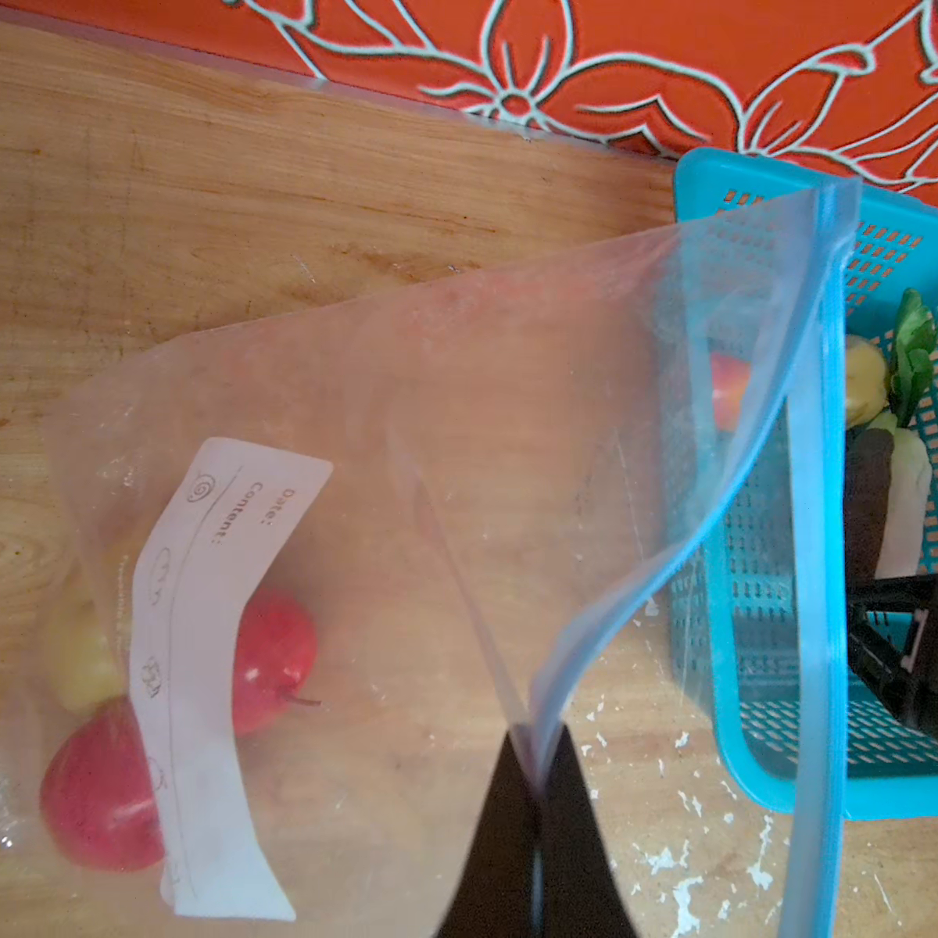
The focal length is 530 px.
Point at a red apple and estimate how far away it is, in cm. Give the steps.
Pixel: (100, 812)
Endpoints: (40, 800), (150, 779)
Size in the image = √((150 − 40)² + (800 − 779)²) = 112 px
Physical size ≈ 4.4 cm
Depth = focal length × physical size / size in the image = 530 × 4.4 / 112 = 20.8 cm
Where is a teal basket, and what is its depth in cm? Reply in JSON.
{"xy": [923, 248], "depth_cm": 39.9}
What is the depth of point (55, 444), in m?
0.294
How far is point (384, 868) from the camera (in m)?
0.276
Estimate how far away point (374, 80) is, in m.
0.435
